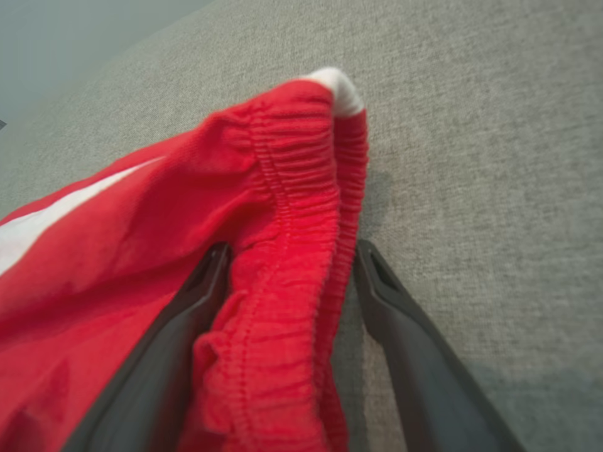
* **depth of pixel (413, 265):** 3.5 in
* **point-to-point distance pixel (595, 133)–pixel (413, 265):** 2.4 in
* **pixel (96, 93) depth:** 9.3 in
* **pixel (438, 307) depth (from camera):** 3.3 in
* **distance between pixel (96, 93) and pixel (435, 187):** 10.6 in
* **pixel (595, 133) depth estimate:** 3.4 in
